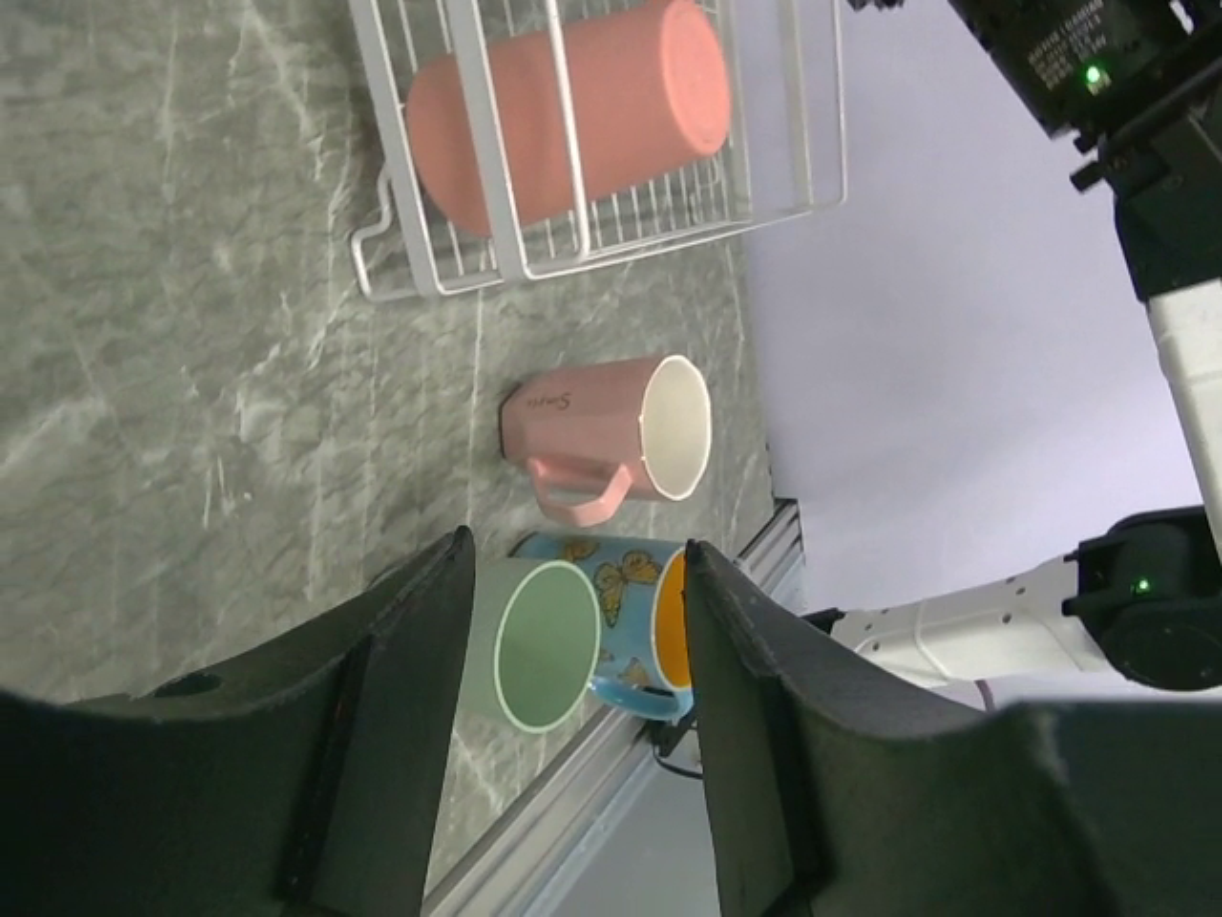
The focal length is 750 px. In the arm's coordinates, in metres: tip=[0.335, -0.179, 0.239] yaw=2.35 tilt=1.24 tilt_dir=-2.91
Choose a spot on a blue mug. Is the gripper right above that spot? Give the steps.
Blue mug: pixel (642, 673)
Going straight down, the gripper lands at: (85, 527)
Gap right in the image ≈ 0.242 m
Gap up in the image ≈ -0.083 m
Image right, in the arm's axes = (cos(yaw), sin(yaw)) = (cos(2.35), sin(2.35)) = (-0.703, 0.711)
Image up, in the arm's axes = (-sin(yaw), cos(yaw)) = (-0.711, -0.703)
Move = gap right * image right + gap up * image up = 0.242 * (-0.703, 0.711) + (-0.083) * (-0.711, -0.703) = (-0.111, 0.230) m
Target = tip + move = (0.335, -0.179) + (-0.111, 0.230) = (0.224, 0.051) m
Length of the move = sqrt((-0.111)^2 + 0.230^2) = 0.255 m
Lined up (within 0.02 m)? 0.255 >= 0.02, so no
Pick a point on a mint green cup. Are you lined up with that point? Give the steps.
Mint green cup: pixel (537, 625)
Going straight down, the gripper lands at: (85, 527)
Gap right in the image ≈ 0.174 m
Gap up in the image ≈ -0.050 m
Image right, in the arm's axes = (cos(yaw), sin(yaw)) = (cos(2.35), sin(2.35)) = (-0.703, 0.711)
Image up, in the arm's axes = (-sin(yaw), cos(yaw)) = (-0.711, -0.703)
Move = gap right * image right + gap up * image up = 0.174 * (-0.703, 0.711) + (-0.050) * (-0.711, -0.703) = (-0.087, 0.159) m
Target = tip + move = (0.335, -0.179) + (-0.087, 0.159) = (0.248, -0.020) m
Length of the move = sqrt((-0.087)^2 + 0.159^2) = 0.181 m
Lined up (within 0.02 m)? 0.181 >= 0.02, so no
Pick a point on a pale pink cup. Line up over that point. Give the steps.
Pale pink cup: pixel (613, 430)
Going straight down, the gripper lands at: (85, 527)
Gap right in the image ≈ 0.211 m
Gap up in the image ≈ 0.050 m
Image right, in the arm's axes = (cos(yaw), sin(yaw)) = (cos(2.35), sin(2.35)) = (-0.703, 0.711)
Image up, in the arm's axes = (-sin(yaw), cos(yaw)) = (-0.711, -0.703)
Move = gap right * image right + gap up * image up = 0.211 * (-0.703, 0.711) + 0.050 * (-0.711, -0.703) = (-0.184, 0.115) m
Target = tip + move = (0.335, -0.179) + (-0.184, 0.115) = (0.151, -0.064) m
Length of the move = sqrt((-0.184)^2 + 0.115^2) = 0.217 m
Lined up to begin with (within 0.02 m)? 0.217 >= 0.02, so no
